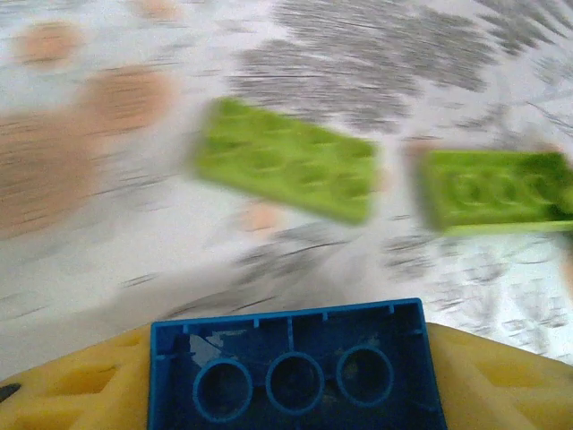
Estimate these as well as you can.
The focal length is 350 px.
1. Report the depth value at the blue brick at pixel (291, 375). Give it in cm. Leave out the unit.
8.2
2. I'm wondering how far the lime green brick at pixel (286, 170) is from the blue brick at pixel (291, 375). Give it in cm. Leave out the unit.
6.5
3. what depth is the lime green brick at pixel (286, 170) at
Give it in cm. Leave out the unit.
12.0
4. Check if the spot at pixel (432, 331) is closer to camera than the spot at pixel (51, 226).
yes
5. distance the spot at pixel (543, 242) and the spot at pixel (110, 348)
Give it in cm. Leave out the unit.
15.9
6. Measure how far the spot at pixel (332, 133) and the spot at pixel (19, 270) are from each other. Give it in cm. Leave out the unit.
10.9
7. How far are the spot at pixel (51, 226) and the spot at pixel (432, 331) from each other, in cm? Leave out the unit.
11.4
